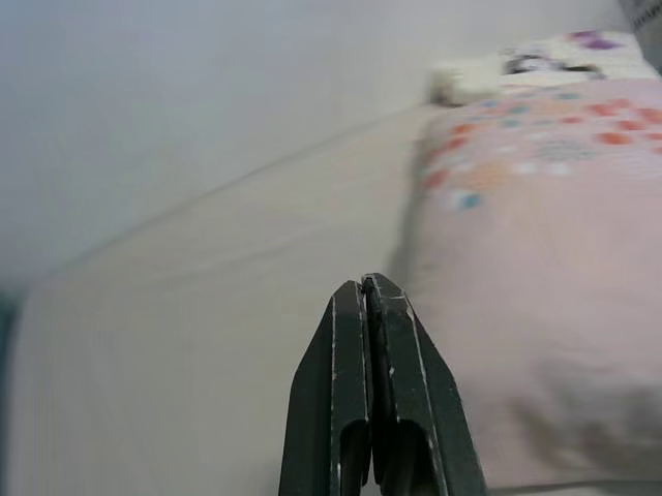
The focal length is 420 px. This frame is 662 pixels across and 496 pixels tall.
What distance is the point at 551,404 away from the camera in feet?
1.159

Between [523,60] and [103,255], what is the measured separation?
1.071 m

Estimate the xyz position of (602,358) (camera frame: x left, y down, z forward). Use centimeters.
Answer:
(-22.0, 9.0, 34.5)

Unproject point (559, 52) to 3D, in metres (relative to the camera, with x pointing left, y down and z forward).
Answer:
(-0.578, -0.502, 1.080)

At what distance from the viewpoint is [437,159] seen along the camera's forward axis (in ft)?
2.093

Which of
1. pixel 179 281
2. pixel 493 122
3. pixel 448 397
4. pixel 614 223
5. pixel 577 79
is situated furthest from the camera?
pixel 577 79

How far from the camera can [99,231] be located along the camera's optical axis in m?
0.847

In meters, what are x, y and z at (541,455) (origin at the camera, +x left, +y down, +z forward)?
(-0.186, 0.186, 0.378)

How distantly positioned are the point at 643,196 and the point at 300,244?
0.507 m

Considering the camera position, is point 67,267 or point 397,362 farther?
point 67,267

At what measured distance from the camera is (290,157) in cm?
95.5

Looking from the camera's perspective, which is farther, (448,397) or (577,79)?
(577,79)

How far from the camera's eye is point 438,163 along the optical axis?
2.034 feet

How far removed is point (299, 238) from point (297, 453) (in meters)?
0.717

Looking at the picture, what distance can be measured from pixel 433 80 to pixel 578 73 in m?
0.325

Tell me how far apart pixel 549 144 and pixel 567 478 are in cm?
37.6

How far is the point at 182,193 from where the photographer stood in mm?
885

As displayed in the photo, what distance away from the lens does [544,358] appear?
360 millimetres

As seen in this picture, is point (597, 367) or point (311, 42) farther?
point (311, 42)

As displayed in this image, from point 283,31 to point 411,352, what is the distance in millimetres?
864

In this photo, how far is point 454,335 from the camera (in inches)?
16.13

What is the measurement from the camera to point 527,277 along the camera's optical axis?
0.408 m

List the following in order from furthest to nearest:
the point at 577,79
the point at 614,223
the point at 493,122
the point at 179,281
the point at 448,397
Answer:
the point at 577,79, the point at 179,281, the point at 493,122, the point at 614,223, the point at 448,397
